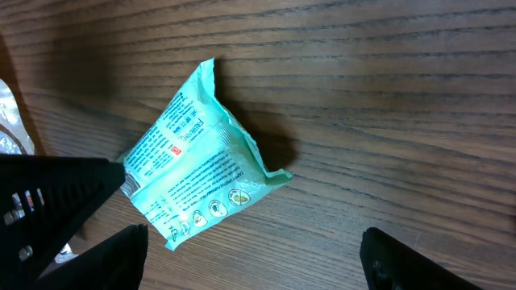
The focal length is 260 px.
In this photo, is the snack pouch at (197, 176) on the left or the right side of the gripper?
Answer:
left
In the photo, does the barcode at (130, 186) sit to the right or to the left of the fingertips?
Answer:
left
